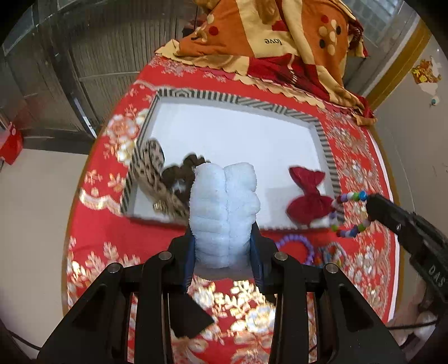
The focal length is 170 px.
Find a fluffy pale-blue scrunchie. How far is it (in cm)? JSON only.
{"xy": [224, 207], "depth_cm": 10.0}
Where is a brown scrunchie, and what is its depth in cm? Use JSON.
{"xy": [182, 174], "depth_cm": 22.5}
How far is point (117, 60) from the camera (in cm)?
56.8
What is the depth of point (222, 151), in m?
0.28
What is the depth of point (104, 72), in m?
0.61
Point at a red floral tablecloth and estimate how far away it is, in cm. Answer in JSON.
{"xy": [112, 224], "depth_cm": 20.2}
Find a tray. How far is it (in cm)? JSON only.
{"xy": [322, 134], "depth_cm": 30.2}
